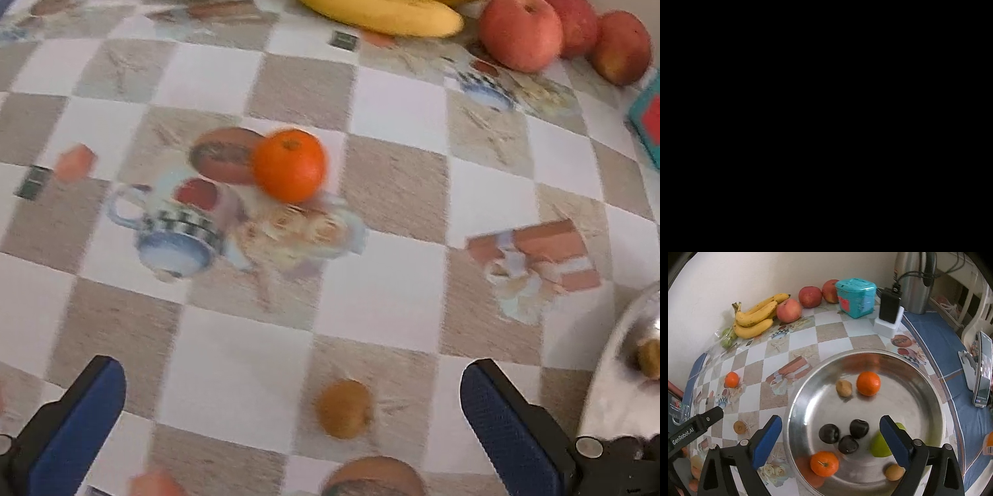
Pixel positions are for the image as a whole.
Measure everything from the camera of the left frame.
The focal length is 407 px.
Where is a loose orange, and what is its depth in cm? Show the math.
Position in the image: (288, 164)
Opposite edges: (254, 147), (324, 183)
Span in the image = √((324 − 254)² + (183 − 147)²) = 79 px
True span ≈ 4.1 cm
Distance = focal length × true span ÷ span in the image = 407 × 4.1 ÷ 79 = 21.1 cm
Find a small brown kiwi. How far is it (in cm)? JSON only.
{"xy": [344, 408], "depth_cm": 16.3}
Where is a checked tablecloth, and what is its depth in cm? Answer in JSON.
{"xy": [215, 53], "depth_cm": 27.2}
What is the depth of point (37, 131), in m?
0.24
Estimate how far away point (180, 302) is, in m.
0.20
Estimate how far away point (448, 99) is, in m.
0.26
